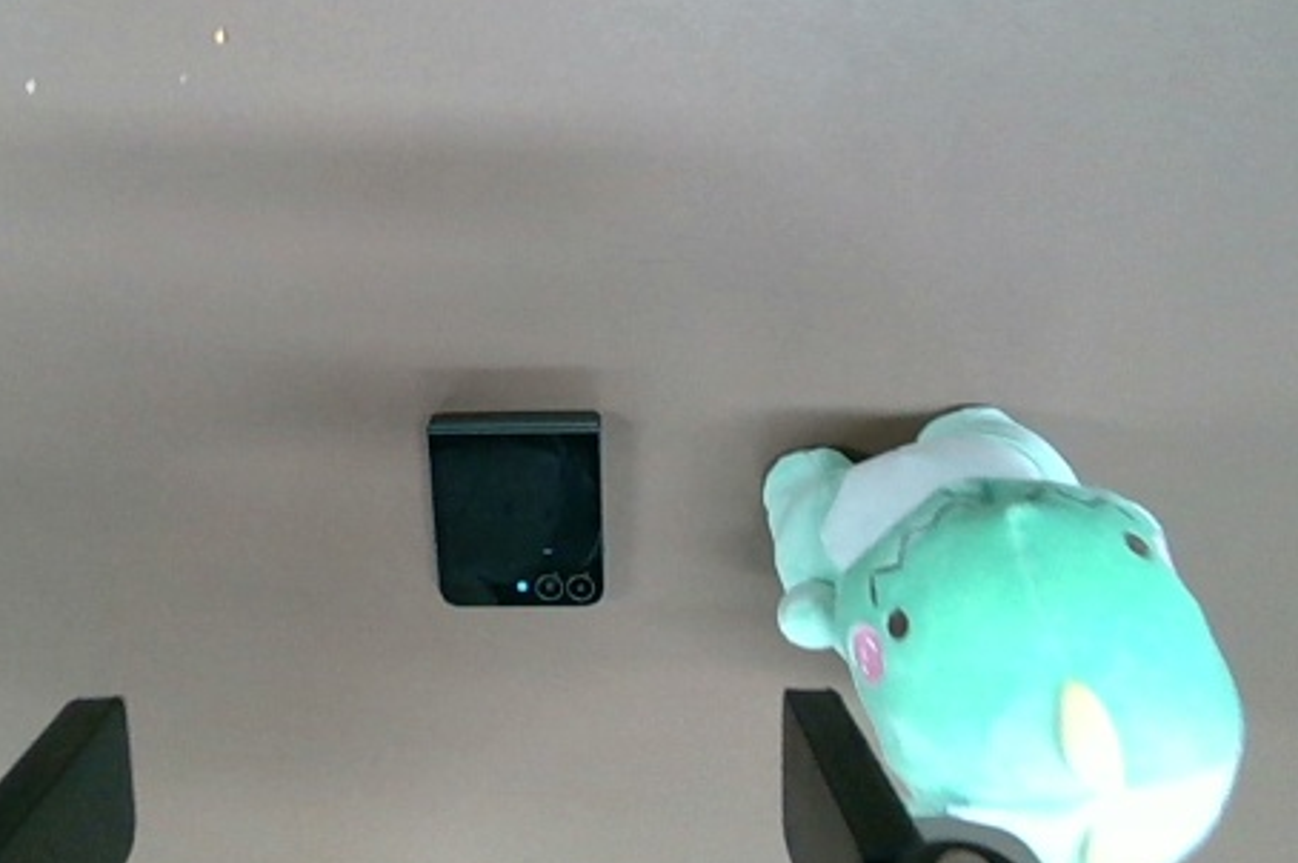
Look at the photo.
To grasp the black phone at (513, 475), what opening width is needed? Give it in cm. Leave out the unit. 6.9
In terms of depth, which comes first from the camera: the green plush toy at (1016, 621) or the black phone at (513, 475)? green plush toy
